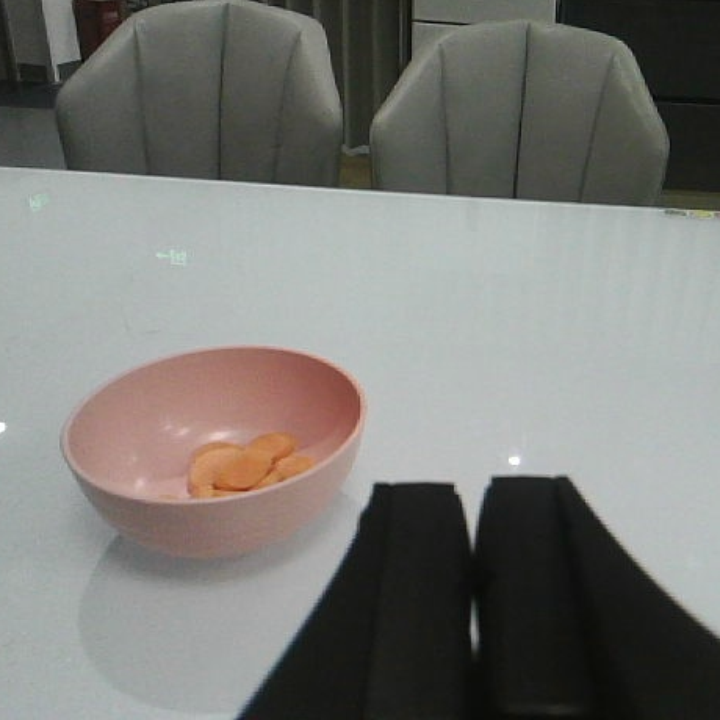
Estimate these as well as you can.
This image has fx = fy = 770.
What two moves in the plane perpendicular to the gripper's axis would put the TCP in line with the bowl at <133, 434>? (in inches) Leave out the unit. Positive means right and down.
[-6.2, 4.2]

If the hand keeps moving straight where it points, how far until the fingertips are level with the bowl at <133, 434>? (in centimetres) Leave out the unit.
22.9

